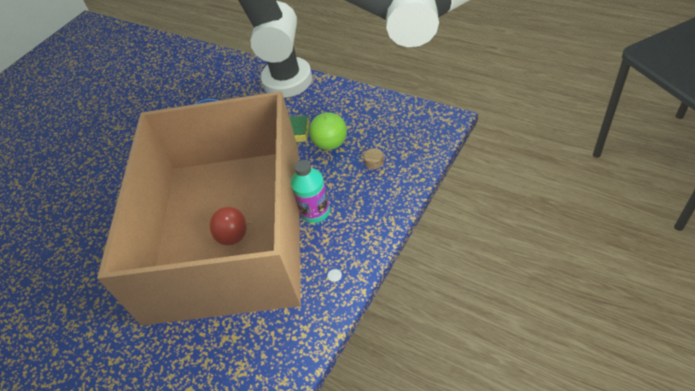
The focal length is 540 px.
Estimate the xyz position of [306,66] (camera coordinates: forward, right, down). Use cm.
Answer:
(137.0, -10.3, -32.7)

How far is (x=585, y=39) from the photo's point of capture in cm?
245.7

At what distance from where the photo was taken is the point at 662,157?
1985 millimetres

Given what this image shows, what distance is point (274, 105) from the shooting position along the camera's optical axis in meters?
1.12

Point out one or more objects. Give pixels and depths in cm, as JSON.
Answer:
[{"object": "bottle", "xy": [310, 192], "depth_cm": 102.4}, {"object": "cylinder", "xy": [373, 158], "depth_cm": 115.5}]

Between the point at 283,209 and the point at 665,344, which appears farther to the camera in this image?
the point at 665,344

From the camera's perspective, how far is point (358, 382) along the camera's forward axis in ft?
5.27

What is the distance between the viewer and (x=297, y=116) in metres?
1.26

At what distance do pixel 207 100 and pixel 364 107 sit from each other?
0.36 metres

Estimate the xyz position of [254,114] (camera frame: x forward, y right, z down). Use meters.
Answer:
(1.137, -0.197, -0.170)

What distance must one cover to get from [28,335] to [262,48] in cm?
76.8

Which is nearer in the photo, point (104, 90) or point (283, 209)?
point (283, 209)

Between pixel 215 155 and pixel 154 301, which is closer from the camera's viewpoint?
pixel 154 301

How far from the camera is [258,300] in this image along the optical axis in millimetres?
954

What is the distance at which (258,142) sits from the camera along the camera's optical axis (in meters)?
1.20

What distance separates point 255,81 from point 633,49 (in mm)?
1159

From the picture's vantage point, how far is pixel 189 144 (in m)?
1.19

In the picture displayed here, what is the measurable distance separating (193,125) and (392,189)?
1.451ft
